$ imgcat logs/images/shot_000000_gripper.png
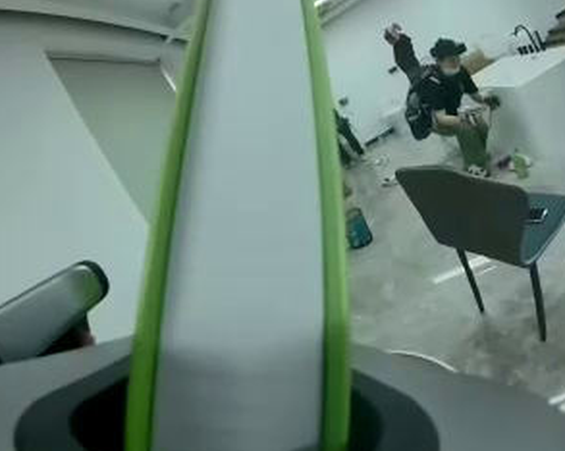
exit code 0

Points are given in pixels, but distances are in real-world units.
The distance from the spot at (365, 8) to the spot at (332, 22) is 0.55 metres.
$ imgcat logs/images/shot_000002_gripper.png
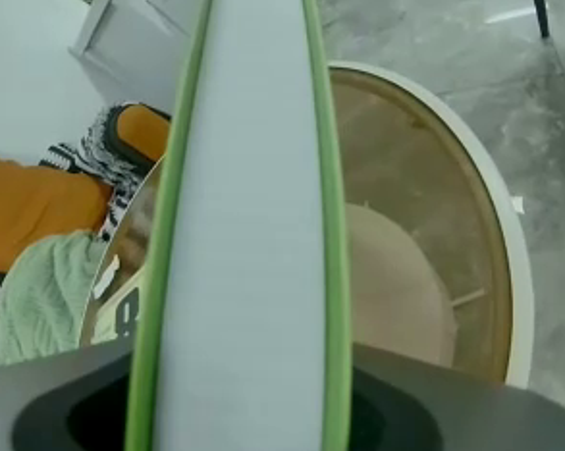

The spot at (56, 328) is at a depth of 0.50 metres.
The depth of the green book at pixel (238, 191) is 0.08 metres.
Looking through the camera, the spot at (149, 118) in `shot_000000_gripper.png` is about 2.24 metres away.
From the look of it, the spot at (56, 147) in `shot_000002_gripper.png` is 0.88 metres from the camera.
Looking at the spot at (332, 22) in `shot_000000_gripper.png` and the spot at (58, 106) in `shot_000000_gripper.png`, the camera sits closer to the spot at (58, 106) in `shot_000000_gripper.png`.
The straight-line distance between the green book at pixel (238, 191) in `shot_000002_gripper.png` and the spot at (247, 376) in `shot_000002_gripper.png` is 0.05 metres.
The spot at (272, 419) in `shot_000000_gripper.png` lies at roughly 0.07 metres from the camera.
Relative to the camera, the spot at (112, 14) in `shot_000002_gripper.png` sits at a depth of 0.69 metres.
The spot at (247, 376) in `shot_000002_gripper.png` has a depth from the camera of 0.07 metres.
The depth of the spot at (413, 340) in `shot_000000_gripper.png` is 1.34 metres.
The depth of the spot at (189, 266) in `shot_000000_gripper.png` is 0.07 metres.
